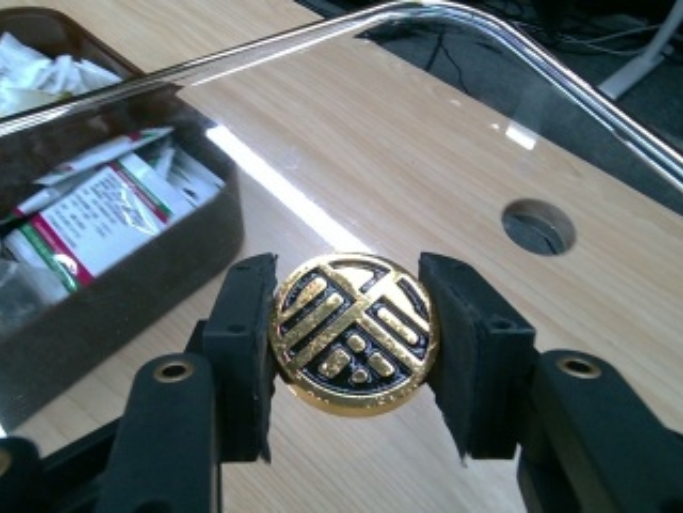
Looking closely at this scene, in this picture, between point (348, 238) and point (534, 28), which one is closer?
point (348, 238)

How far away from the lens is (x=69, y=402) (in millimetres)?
227

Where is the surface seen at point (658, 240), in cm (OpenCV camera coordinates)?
(21.3, -1.1, 32.8)

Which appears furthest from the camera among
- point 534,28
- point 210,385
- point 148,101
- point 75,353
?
point 534,28

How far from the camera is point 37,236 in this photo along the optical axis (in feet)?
0.744

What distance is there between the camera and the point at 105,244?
0.224 metres

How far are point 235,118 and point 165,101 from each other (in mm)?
88

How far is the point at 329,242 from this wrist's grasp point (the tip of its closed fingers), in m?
0.189

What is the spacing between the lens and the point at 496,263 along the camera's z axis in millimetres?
304

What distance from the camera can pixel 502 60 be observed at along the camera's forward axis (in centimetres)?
165.8

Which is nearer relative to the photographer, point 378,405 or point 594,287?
point 378,405

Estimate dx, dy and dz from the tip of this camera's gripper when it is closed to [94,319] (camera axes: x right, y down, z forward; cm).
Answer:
(-11.9, 2.4, 10.2)

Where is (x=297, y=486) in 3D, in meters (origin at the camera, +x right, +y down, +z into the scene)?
(-0.021, 0.108, 0.217)

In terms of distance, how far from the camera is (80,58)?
31.8cm

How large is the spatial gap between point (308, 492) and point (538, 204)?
248 millimetres

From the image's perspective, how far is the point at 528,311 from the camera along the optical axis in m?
0.285

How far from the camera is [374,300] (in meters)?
0.090

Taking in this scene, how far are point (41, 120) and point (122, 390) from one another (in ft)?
0.557

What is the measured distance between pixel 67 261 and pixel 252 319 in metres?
0.188

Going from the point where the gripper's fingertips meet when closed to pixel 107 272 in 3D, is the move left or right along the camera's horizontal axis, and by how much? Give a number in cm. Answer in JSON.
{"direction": "left", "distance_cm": 10.6}

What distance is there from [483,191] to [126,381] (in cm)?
26.3

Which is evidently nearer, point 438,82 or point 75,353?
point 75,353

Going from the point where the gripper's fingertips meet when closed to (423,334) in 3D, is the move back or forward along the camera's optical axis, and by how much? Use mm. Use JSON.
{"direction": "back", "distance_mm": 25}

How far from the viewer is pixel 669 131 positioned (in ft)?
4.898

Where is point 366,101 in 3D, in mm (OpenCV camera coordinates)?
(20, -129, 390)

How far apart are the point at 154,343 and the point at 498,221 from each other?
0.234 metres

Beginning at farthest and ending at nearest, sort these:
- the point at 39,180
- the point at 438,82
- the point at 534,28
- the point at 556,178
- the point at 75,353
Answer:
the point at 534,28
the point at 438,82
the point at 556,178
the point at 39,180
the point at 75,353
